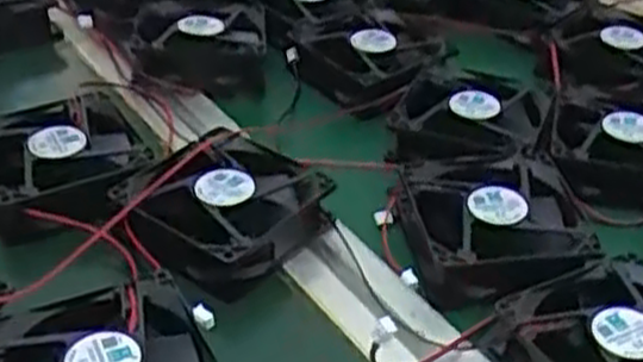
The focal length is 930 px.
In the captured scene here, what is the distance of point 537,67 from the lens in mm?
604

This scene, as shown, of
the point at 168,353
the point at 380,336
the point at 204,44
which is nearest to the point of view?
the point at 380,336

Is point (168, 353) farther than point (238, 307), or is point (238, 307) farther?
point (238, 307)

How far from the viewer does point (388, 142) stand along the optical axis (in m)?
0.51

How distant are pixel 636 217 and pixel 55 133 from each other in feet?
0.99

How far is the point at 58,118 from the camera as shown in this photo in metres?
0.48

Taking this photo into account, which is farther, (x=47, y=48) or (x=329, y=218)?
(x=47, y=48)

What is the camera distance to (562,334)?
1.264 ft

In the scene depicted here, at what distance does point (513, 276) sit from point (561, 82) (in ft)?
0.56

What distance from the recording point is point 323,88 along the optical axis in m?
0.57

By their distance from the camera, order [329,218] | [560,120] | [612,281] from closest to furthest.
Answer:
1. [612,281]
2. [329,218]
3. [560,120]

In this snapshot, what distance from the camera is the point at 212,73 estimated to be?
566 millimetres

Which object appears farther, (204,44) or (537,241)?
(204,44)

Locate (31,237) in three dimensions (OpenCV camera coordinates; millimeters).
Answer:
(-140, 27, 451)

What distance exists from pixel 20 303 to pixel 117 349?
5.0cm

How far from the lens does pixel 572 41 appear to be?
586mm

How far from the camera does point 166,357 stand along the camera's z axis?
1.201ft

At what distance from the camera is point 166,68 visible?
55.6 centimetres

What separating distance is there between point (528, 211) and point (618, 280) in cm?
5.4

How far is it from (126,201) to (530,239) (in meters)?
0.19

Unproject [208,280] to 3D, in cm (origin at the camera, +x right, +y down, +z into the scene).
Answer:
(-5.1, 4.5, 42.0)

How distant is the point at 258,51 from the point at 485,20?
16.9 centimetres

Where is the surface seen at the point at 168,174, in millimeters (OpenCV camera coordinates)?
(-74, -3, 454)
